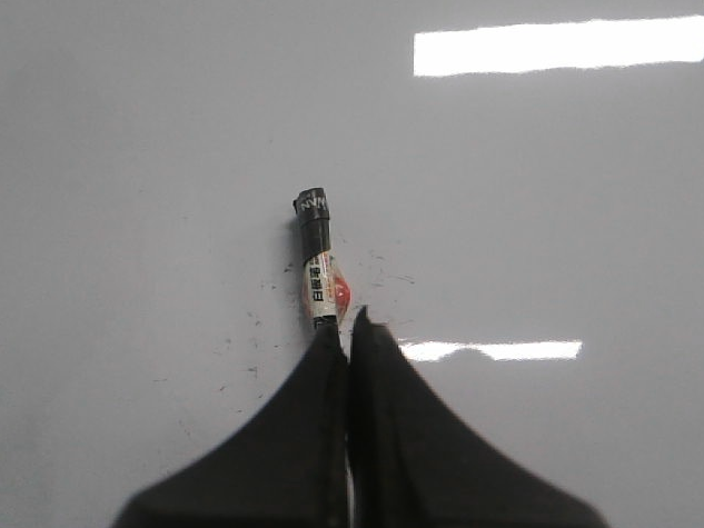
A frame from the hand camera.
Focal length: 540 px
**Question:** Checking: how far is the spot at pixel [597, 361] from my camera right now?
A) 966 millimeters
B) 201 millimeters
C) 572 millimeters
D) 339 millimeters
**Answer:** D

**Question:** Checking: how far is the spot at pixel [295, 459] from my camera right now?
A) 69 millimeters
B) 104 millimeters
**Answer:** A

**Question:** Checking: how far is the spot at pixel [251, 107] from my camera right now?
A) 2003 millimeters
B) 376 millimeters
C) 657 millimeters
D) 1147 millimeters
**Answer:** B

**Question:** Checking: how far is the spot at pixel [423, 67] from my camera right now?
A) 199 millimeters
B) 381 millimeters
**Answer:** B

